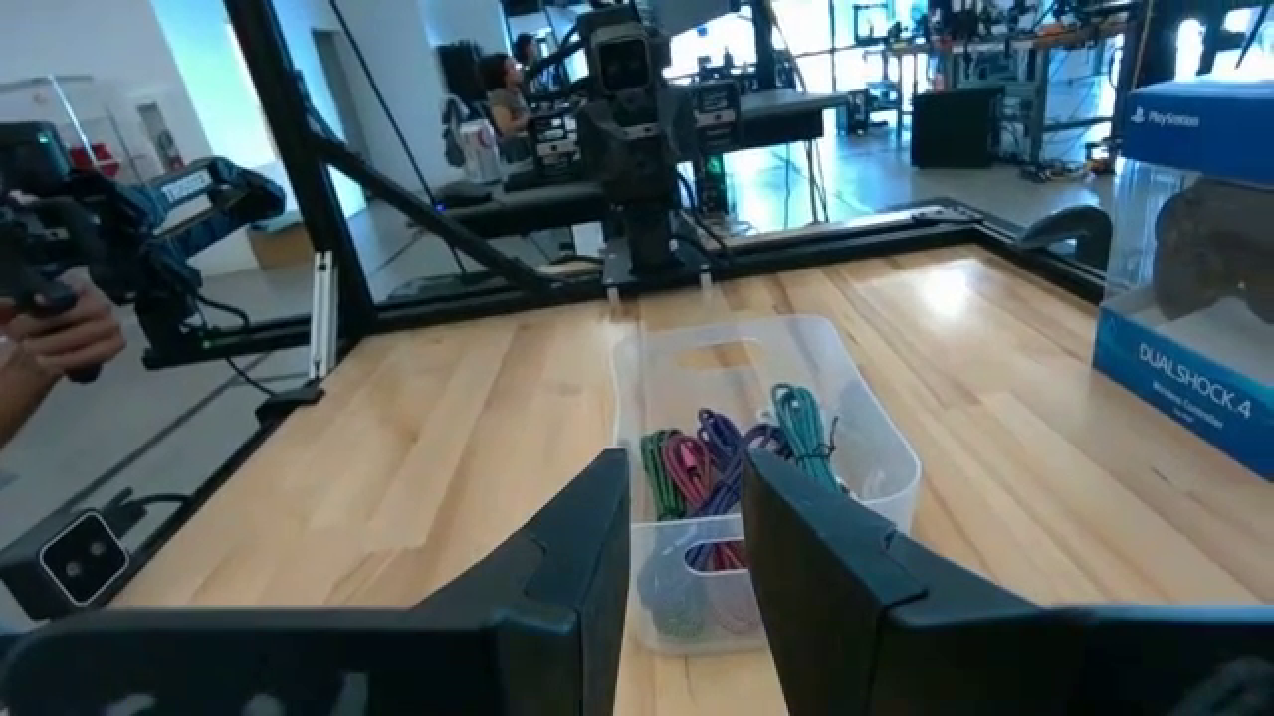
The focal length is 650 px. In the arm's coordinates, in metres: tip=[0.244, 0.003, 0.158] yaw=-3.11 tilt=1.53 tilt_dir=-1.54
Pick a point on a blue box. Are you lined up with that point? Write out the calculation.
Blue box: at (1195, 299)
Going straight down, the gripper lands: below the picture
Gap right in the picture ~ 0.304 m
Gap up in the picture ~ 0.261 m
Picture right, in the arm's axes = (cos(yaw), sin(yaw)) = (cos(-3.11), sin(-3.11)) = (-1.000, -0.032)
Picture up, in the arm's axes = (-sin(yaw), cos(yaw)) = (0.032, -1.000)
Move = gap right * picture right + gap up * picture up = 0.304 * (-1.000, -0.032) + 0.261 * (0.032, -1.000) = (-0.296, -0.271) m
Target = tip + move = (0.244, 0.003) + (-0.296, -0.271) = (-0.052, -0.268) m
Distance to move = sqrt((-0.296)**2 + (-0.271)**2) = 0.401 m
Lined up (within 0.02 m)? 0.401 >= 0.02, so no
